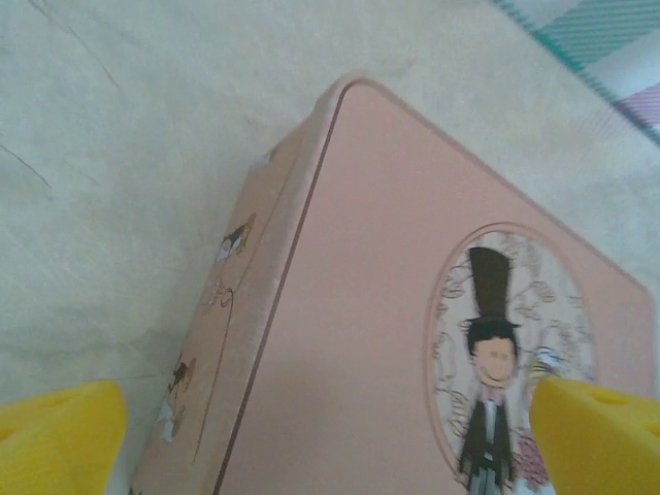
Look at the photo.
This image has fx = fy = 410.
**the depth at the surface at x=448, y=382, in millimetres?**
I'd estimate 143 mm.

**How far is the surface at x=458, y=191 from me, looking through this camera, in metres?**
About 0.164 m.

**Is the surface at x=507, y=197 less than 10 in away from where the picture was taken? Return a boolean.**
True

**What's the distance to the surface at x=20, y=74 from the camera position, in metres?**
I'd estimate 0.164 m.

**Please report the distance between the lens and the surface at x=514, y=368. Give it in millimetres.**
About 163 mm.

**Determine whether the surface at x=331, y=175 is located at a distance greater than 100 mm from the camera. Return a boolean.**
True

